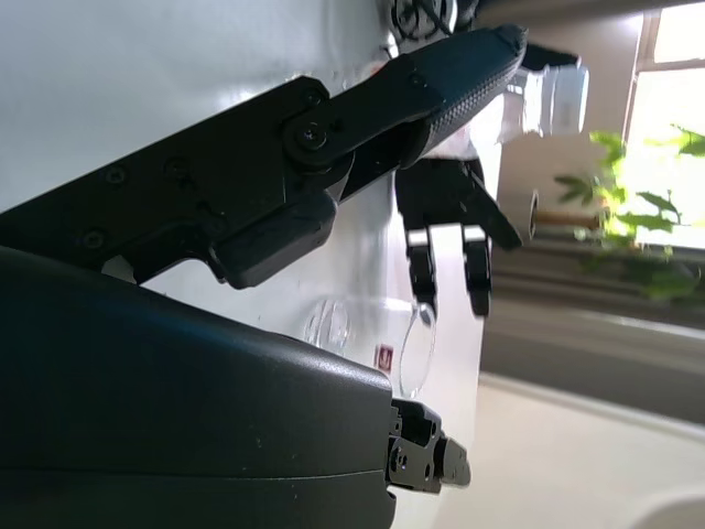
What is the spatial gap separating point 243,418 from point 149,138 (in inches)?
7.21

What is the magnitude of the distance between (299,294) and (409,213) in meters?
0.128

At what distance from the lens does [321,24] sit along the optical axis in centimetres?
29.6

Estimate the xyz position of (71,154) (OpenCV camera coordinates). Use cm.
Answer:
(-11.9, -4.5, 17.6)

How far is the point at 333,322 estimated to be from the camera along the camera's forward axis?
0.348 m

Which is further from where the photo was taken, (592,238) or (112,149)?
(592,238)

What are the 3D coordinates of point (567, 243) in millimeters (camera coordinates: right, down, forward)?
(1018, -112, 2129)

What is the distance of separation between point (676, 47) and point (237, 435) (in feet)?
8.397

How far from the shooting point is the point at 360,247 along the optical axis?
0.378 m

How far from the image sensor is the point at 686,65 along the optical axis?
1910mm

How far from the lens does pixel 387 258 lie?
0.421m

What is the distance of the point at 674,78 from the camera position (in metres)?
1.937

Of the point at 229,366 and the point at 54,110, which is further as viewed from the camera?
the point at 54,110

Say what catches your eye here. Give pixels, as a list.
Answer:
- cup [415,343]

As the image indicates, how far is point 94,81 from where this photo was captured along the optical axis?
0.589 ft

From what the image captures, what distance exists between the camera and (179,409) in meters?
0.056

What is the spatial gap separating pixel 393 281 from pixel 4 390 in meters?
0.401

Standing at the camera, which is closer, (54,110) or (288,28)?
(54,110)
